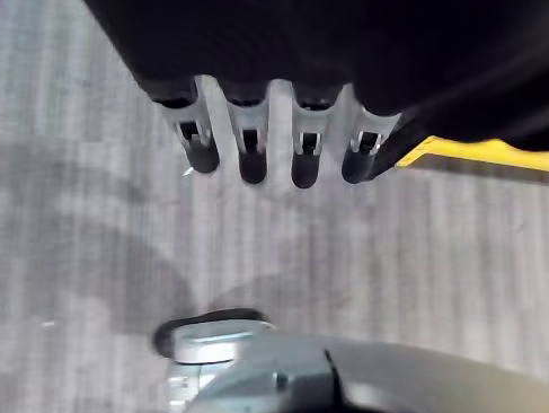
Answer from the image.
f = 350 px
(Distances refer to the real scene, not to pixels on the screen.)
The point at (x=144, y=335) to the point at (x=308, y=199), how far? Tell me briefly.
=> Best guess: 36.0 cm.
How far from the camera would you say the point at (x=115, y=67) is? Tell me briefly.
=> It's roughly 63.1 cm from the lens.
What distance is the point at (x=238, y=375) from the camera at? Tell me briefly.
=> Maybe 16.0 cm.
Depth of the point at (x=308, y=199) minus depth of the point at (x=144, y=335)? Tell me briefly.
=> Approximately 9.9 cm.
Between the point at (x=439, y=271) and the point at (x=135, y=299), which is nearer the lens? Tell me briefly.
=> Should be the point at (x=135, y=299).
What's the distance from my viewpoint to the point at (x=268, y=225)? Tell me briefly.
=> I'd say 61.7 cm.
